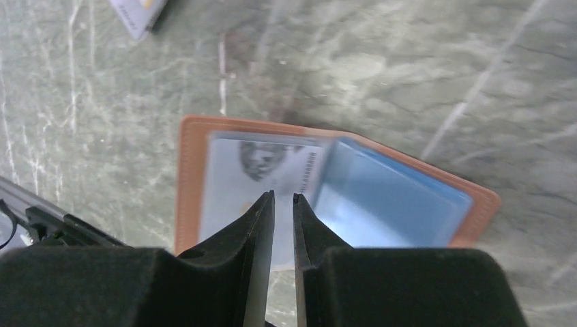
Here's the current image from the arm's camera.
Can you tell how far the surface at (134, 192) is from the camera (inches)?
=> 11.1
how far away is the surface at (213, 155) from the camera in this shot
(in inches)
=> 5.4
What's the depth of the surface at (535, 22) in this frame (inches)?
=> 4.3
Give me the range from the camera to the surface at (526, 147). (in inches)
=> 4.8
